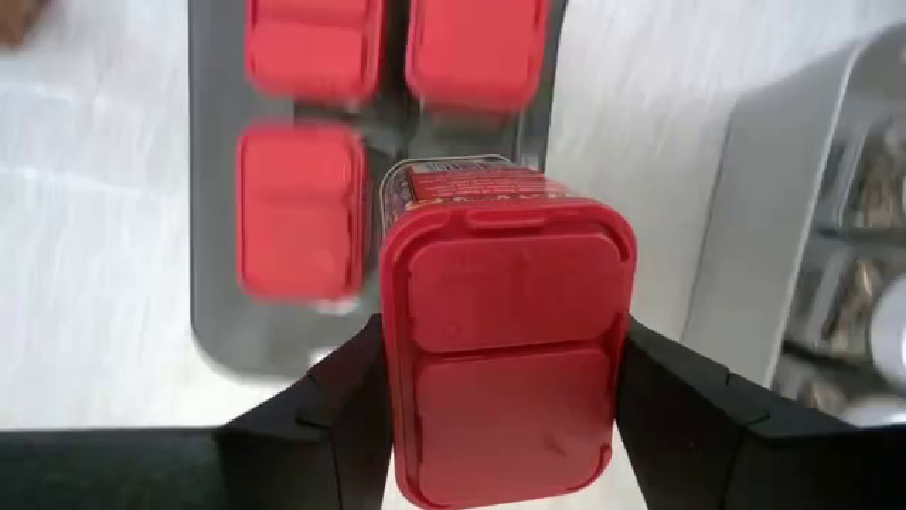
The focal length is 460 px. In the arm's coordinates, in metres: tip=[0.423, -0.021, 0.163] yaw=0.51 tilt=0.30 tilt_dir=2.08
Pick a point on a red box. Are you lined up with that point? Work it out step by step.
Red box: pixel (503, 356)
Going straight down, the gripper lands at: (500, 340)
Gap right in the image: about -0.002 m
Gap up in the image: about 0.001 m
Image right, in the arm's axes = (cos(yaw), sin(yaw)) = (cos(0.51), sin(0.51)) = (0.873, 0.488)
Image up, in the arm's axes = (-sin(yaw), cos(yaw)) = (-0.488, 0.873)
Move = gap right * image right + gap up * image up = -0.002 * (0.873, 0.488) + 0.001 * (-0.488, 0.873) = (-0.002, 0.000) m
Goal = tip + move = (0.423, -0.021) + (-0.002, 0.000) = (0.421, -0.021) m
Distance to move = sqrt((-0.002)^2 + 0.000^2) = 0.002 m
Lined up (within 0.02 m)? 0.002 < 0.02, so yes
